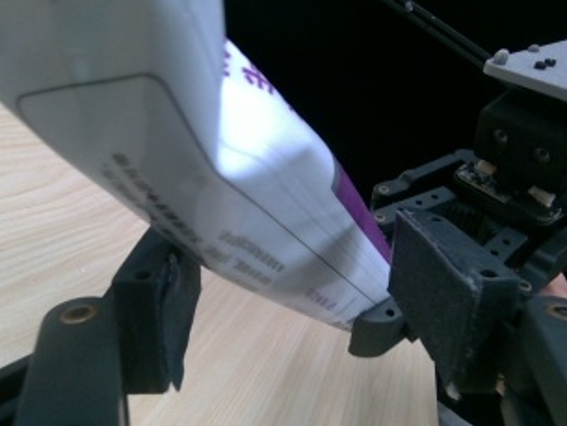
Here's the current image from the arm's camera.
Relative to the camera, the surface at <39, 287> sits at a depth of 8.6 in.
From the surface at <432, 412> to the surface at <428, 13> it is 30.1 in.
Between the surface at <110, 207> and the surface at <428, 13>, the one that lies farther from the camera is the surface at <428, 13>.
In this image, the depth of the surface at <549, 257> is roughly 6.7 in.
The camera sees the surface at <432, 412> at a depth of 14.3 in.
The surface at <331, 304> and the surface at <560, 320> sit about 2.8 in from each other.
